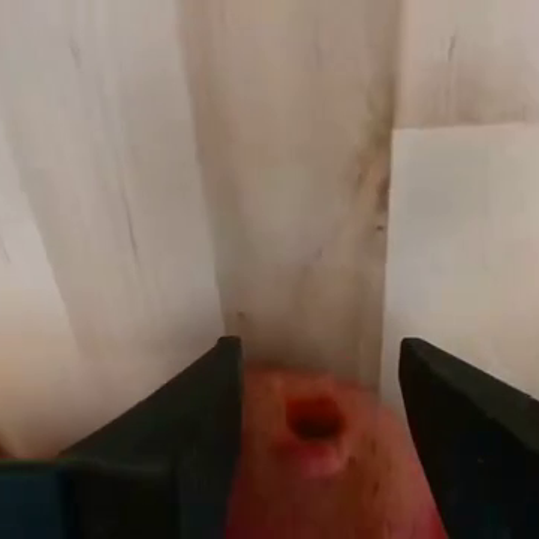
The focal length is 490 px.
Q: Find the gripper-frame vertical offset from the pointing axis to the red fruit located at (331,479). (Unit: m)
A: Move 0.050 m down.
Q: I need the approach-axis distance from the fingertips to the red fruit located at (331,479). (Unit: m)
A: 0.015 m in the pointing direction.
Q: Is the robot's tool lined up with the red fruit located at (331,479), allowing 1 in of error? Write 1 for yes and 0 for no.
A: 0
